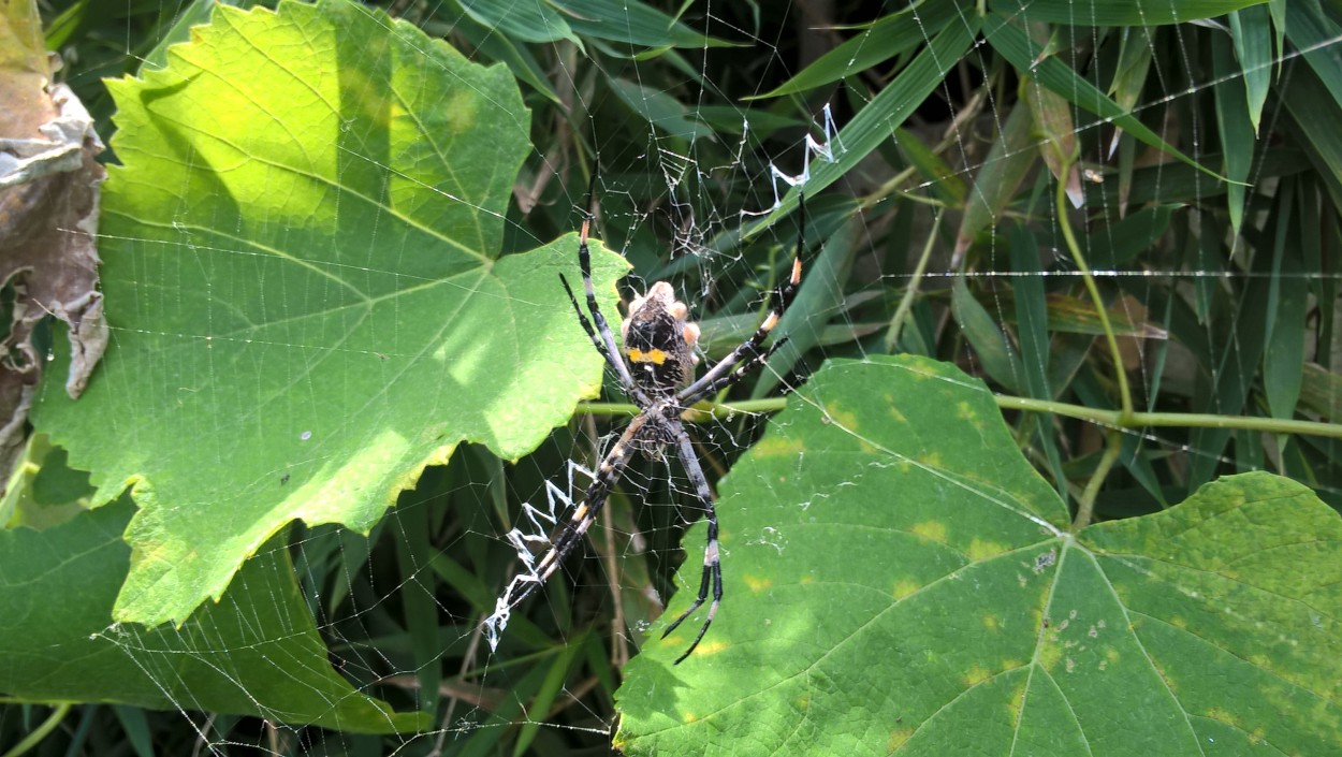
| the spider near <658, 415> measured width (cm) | 3.1 |
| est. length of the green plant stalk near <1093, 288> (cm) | 3.2 |
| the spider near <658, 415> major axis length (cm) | 7.5 |
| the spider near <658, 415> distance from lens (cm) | 16.9 |
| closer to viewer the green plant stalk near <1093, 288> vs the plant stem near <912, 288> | green plant stalk |
